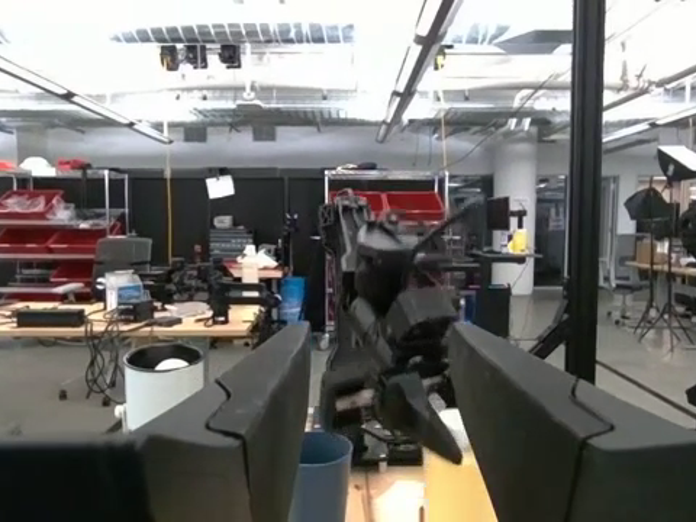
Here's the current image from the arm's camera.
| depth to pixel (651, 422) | 6.1 cm |
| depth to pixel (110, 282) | 230.5 cm |
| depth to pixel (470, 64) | 438.8 cm |
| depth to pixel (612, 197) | 528.3 cm |
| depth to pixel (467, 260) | 406.7 cm |
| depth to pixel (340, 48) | 405.8 cm |
